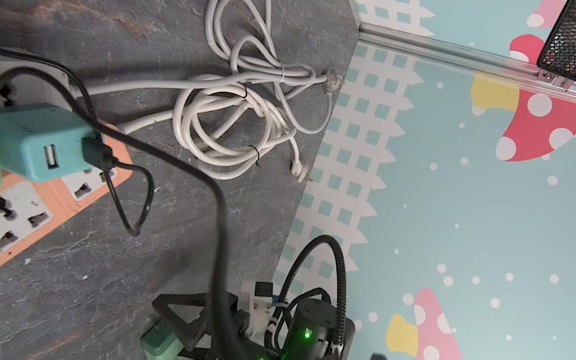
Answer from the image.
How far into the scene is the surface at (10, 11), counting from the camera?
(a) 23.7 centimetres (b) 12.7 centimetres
a

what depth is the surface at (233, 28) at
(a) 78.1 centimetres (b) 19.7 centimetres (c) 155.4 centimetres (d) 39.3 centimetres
d

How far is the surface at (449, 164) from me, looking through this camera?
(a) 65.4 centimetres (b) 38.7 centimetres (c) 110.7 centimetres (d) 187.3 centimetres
a

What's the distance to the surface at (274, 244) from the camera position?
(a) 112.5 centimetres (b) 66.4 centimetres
b

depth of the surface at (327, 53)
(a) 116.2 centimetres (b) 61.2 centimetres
b

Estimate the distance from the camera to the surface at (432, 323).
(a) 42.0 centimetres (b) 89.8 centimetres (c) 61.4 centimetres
c

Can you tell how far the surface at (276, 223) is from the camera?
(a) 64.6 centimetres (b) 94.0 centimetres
a

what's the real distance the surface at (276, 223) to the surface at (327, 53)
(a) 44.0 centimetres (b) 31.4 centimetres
b

